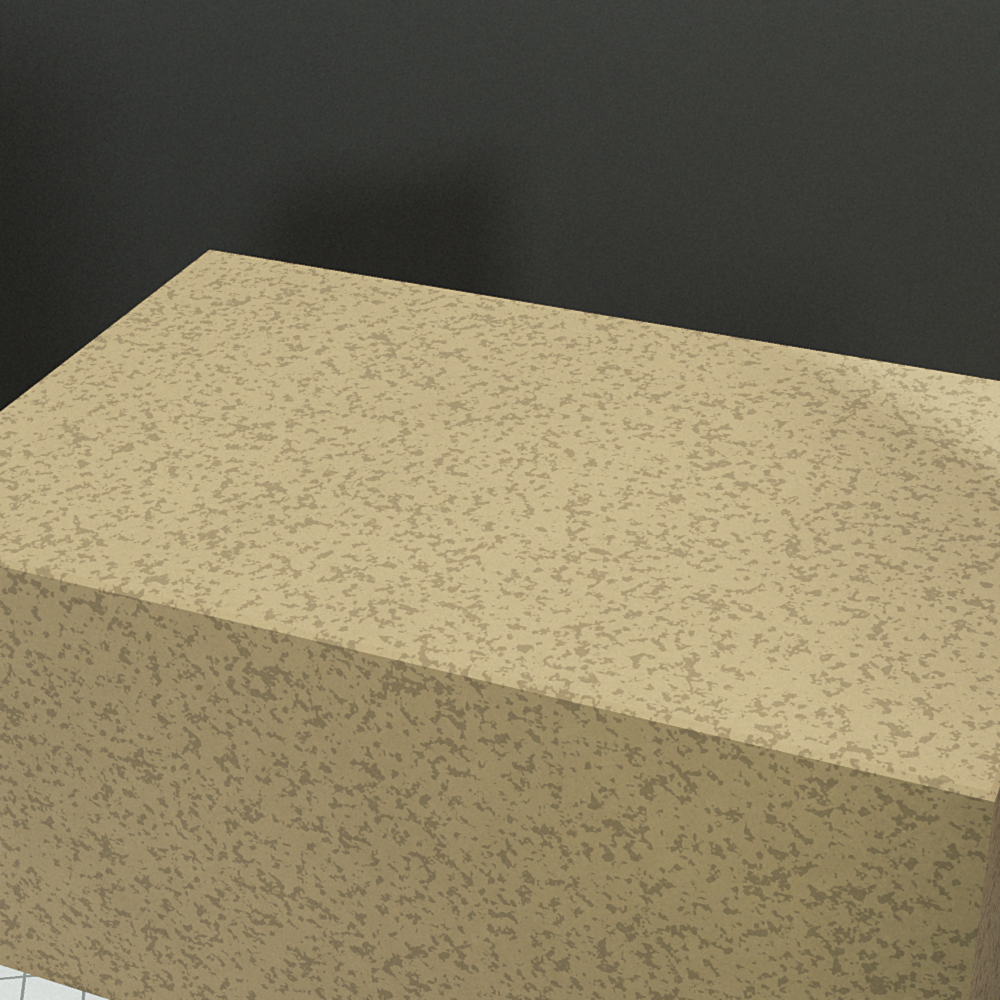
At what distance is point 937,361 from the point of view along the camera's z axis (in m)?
0.807

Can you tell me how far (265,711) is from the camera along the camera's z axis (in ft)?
0.990

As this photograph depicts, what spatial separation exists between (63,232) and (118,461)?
0.426 metres

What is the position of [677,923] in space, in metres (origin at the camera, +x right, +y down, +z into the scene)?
(0.025, 0.060, 0.290)

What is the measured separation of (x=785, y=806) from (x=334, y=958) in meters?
0.088

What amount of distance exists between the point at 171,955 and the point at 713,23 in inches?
18.69

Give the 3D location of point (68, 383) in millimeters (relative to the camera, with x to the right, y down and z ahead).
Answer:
(-75, -20, 357)

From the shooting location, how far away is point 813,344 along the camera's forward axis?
0.797 m

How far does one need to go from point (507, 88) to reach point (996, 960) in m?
0.481

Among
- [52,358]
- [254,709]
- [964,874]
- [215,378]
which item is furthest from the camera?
[52,358]

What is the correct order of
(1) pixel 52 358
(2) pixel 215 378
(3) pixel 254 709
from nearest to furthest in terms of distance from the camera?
(3) pixel 254 709 → (2) pixel 215 378 → (1) pixel 52 358

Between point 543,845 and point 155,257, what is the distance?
494 mm

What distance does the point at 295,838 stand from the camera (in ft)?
1.027

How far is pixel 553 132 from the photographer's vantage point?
2.428 ft

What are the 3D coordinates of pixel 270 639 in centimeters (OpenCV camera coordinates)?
(-3.3, 2.0, 29.4)

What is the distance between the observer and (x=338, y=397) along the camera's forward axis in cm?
35.1

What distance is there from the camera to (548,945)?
30.2 centimetres

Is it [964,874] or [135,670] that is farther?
[135,670]

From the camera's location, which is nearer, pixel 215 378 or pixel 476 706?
pixel 476 706

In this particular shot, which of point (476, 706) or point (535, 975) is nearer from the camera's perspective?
point (476, 706)

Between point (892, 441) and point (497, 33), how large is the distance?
42.0 centimetres

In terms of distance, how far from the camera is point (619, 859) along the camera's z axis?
0.288 meters

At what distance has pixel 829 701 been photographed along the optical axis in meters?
0.275
